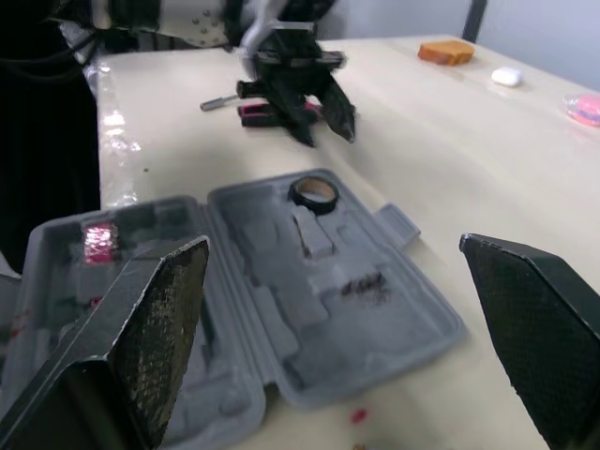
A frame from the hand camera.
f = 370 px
* **3D dist the surface at x=209, y=18 to the tape roll at pixel x=312, y=191 (cm):** 17.9
* **depth order the surface at x=360, y=291 vs the tape roll at pixel x=312, y=191 - farther:** tape roll at pixel x=312, y=191
* **camera depth of the surface at x=249, y=282 (cm):** 24.9
* **range to the surface at x=111, y=101 (cm):** 51.0
